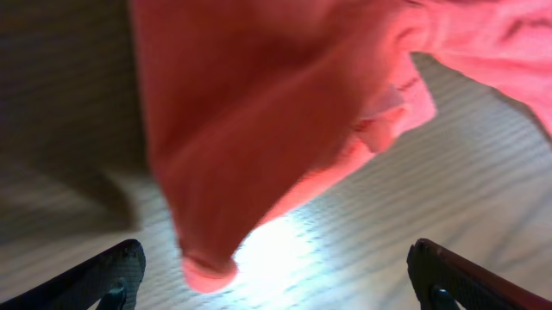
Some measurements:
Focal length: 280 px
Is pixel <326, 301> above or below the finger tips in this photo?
below

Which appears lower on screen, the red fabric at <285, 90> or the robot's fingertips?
the robot's fingertips

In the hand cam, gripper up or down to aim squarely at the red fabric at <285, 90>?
up

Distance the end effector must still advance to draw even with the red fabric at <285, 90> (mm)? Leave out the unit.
15

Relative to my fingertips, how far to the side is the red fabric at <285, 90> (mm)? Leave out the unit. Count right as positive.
3

